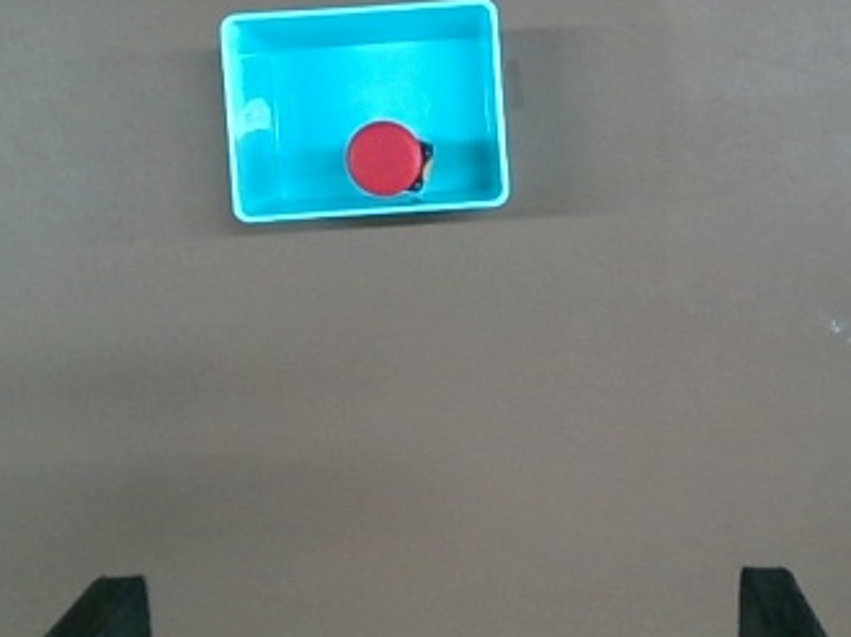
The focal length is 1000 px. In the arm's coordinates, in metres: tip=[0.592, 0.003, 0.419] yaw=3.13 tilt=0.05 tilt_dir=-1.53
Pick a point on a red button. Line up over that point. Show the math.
Red button: at (382, 156)
Where the gripper would land: (500, 297)
Error right in the picture ≈ -0.056 m
Error up in the picture ≈ 0.082 m
Picture right, in the arm's axes = (cos(yaw), sin(yaw)) = (cos(3.13), sin(3.13)) = (-1.000, 0.012)
Picture up, in the arm's axes = (-sin(yaw), cos(yaw)) = (-0.012, -1.000)
Move = error right × picture right + error up × picture up = -0.056 × (-1.000, 0.012) + 0.082 × (-0.012, -1.000) = (0.055, -0.083) m
Goal = tip + move = (0.592, 0.003) + (0.055, -0.083) = (0.647, -0.080) m
Length of the move = √(0.055² + (-0.083)²) = 0.100 m
Lined up to begin with (within 0.02 m)? 0.100 ≥ 0.02, so no
